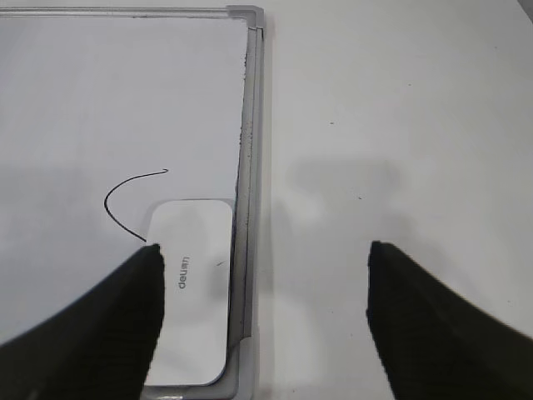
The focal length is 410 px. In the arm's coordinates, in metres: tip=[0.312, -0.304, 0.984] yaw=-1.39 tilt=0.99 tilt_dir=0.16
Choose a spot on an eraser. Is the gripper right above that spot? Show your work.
Eraser: pixel (196, 287)
Going straight down, the gripper lands at: (254, 366)
Gap right in the picture ≈ -0.039 m
Gap up in the picture ≈ 0.045 m
Picture right, in the arm's axes = (cos(yaw), sin(yaw)) = (cos(-1.39), sin(-1.39)) = (0.180, -0.984)
Picture up, in the arm's axes = (-sin(yaw), cos(yaw)) = (0.984, 0.180)
Move = gap right × picture right + gap up × picture up = -0.039 × (0.180, -0.984) + 0.045 × (0.984, 0.180) = (0.037, 0.046) m
Goal = tip + move = (0.312, -0.304) + (0.037, 0.046) = (0.349, -0.258) m
Length of the move = √(0.037² + 0.046²) = 0.059 m
Lined up (within 0.02 m)? 0.059 ≥ 0.02, so no
